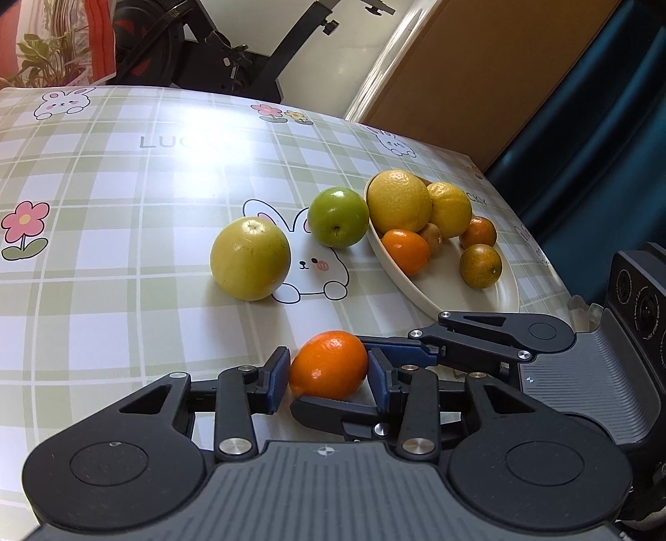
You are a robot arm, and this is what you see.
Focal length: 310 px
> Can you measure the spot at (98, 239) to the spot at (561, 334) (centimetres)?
27.5 centimetres
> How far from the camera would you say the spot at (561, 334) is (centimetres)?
13.3 centimetres
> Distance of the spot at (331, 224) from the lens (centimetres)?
20.6 centimetres
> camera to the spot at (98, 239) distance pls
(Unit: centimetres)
15.2 centimetres
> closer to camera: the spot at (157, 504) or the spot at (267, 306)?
The spot at (157, 504)
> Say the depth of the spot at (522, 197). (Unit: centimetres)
58.7 centimetres
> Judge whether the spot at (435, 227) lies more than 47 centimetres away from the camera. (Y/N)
N
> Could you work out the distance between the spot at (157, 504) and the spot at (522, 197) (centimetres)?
76.2 centimetres
